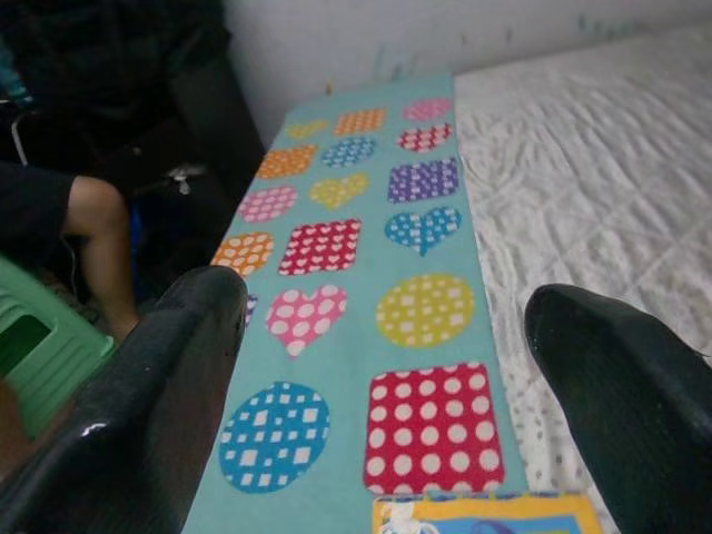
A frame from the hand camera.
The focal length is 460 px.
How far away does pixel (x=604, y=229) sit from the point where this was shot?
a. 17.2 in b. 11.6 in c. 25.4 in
c
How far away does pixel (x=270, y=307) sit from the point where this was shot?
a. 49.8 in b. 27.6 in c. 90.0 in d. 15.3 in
b
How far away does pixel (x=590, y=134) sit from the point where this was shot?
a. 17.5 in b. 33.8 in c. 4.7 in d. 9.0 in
b
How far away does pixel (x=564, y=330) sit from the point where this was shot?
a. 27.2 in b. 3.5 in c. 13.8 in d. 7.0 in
b
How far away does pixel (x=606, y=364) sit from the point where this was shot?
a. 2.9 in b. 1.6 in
a
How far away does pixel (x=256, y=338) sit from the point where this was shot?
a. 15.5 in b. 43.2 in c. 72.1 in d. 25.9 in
d
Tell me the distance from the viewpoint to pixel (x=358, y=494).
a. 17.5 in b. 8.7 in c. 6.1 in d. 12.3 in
a
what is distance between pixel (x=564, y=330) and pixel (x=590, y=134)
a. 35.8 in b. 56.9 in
a
